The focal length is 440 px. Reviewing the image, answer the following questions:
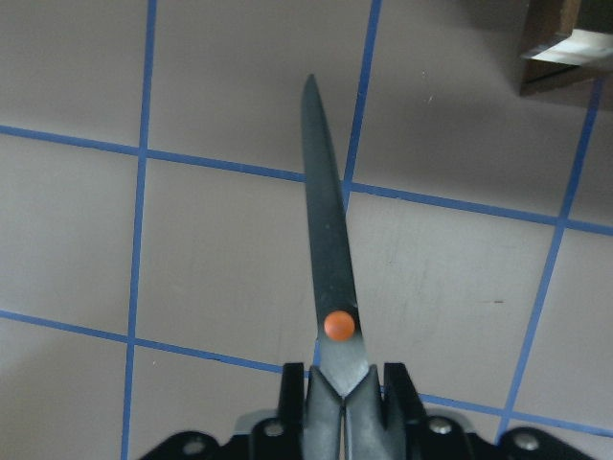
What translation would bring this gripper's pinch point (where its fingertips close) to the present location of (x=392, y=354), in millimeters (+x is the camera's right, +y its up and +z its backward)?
(87, -93, -377)

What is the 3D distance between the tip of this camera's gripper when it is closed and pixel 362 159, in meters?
0.361

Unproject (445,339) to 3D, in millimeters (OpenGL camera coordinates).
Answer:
(161, -132, -527)

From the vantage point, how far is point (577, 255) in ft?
1.612

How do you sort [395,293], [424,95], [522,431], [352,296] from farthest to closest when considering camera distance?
1. [395,293]
2. [424,95]
3. [352,296]
4. [522,431]

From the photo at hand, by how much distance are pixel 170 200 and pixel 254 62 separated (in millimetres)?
186

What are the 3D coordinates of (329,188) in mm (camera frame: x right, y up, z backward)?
(7, 15, -162)

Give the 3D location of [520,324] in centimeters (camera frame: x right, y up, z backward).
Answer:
(24.4, -11.1, -51.4)

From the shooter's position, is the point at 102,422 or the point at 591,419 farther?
the point at 102,422

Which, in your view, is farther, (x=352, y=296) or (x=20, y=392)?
(x=20, y=392)

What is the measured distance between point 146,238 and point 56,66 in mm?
218

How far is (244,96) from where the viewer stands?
490 mm

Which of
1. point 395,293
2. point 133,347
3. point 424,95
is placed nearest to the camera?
point 424,95

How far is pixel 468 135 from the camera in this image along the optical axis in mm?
475

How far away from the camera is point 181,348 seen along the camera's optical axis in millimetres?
564

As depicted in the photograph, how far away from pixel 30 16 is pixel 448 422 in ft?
1.942

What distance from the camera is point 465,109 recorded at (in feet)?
1.543

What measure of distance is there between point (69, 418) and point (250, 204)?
1.306ft

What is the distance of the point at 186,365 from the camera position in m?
0.568

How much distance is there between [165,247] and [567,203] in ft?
1.514

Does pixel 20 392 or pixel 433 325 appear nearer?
pixel 433 325

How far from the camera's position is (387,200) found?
1.637ft

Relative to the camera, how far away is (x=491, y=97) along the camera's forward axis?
18.31 inches

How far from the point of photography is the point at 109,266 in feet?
1.803

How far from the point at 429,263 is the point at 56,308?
0.473m

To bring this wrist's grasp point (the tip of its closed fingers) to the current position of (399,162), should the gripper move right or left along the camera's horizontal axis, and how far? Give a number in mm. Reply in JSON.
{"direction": "right", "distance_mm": 86}

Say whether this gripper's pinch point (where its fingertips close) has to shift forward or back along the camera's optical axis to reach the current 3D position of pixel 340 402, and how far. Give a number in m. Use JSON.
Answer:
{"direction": "back", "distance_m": 0.023}
